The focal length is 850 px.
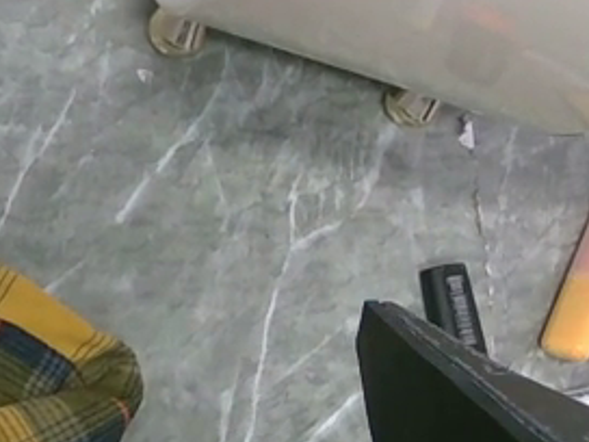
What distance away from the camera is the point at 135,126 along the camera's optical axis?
357mm

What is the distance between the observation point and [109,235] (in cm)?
34.3

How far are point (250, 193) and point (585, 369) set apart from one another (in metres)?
0.208

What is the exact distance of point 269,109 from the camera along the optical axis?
394mm

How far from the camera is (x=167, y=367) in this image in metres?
0.346

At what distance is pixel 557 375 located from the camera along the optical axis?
45.5cm

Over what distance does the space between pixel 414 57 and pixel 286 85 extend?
0.366 ft

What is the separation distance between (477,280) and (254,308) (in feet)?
0.416

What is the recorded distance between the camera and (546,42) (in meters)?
0.280

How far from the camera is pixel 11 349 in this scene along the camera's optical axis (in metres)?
0.283

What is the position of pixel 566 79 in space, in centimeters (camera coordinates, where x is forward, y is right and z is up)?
(30.4, 9.0, 4.8)

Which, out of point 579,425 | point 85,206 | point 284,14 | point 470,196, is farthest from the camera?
point 470,196

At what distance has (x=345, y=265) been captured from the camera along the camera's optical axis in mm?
401

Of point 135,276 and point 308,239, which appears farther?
point 308,239

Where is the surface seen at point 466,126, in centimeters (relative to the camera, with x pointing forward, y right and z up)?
(45.4, 8.6, 4.8)

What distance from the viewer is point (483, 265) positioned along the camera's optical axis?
0.444 metres

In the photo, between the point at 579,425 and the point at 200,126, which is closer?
the point at 579,425

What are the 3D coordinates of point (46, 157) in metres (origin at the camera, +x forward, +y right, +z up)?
(0.334, -0.101, 0.026)

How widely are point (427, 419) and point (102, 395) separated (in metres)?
0.203

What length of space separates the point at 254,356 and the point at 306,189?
0.081 meters

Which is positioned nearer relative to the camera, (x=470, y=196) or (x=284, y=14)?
(x=284, y=14)

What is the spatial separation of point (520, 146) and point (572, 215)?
0.048 meters

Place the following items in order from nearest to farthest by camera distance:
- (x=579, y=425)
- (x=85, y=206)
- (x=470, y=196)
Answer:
(x=579, y=425) → (x=85, y=206) → (x=470, y=196)
